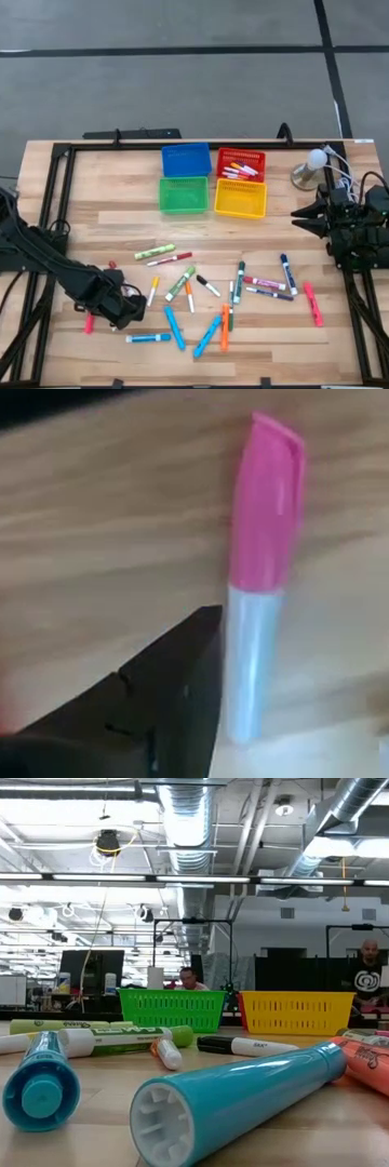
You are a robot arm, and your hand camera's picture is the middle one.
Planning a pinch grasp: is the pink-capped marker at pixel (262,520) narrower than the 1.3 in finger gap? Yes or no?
yes

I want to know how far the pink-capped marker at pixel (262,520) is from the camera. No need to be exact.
12 cm

